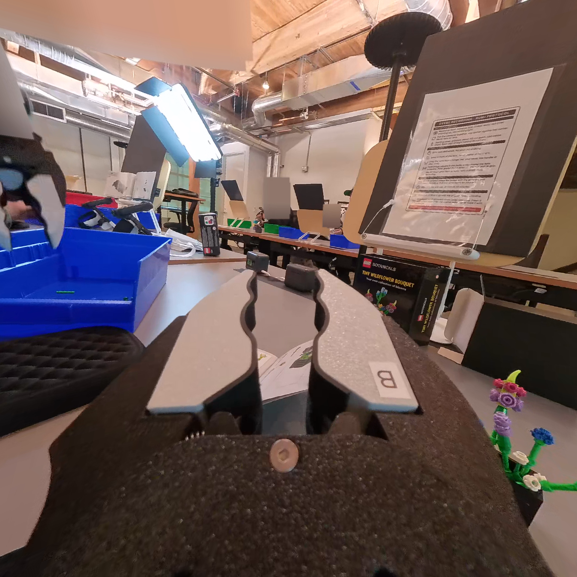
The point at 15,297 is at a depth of 364 mm.
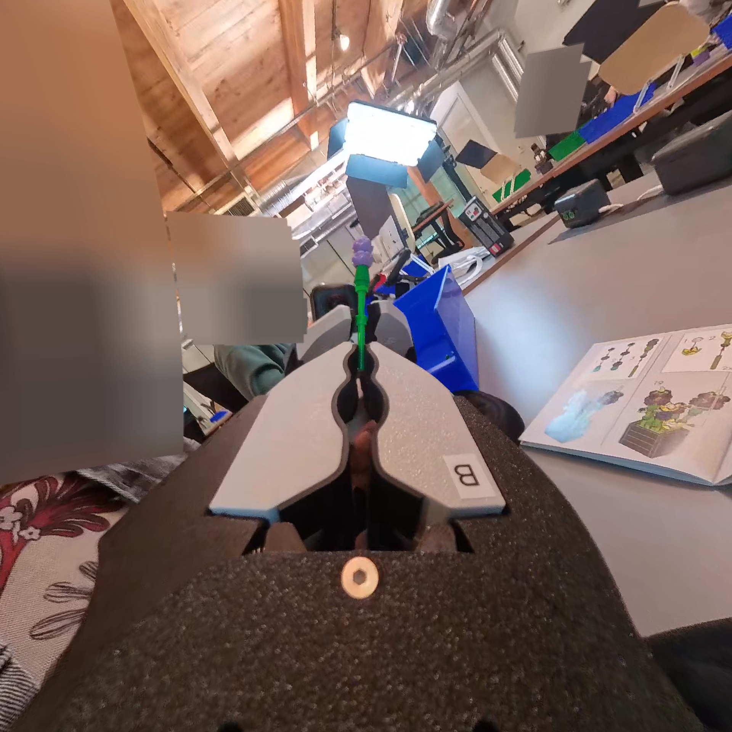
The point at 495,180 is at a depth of 2613 mm.
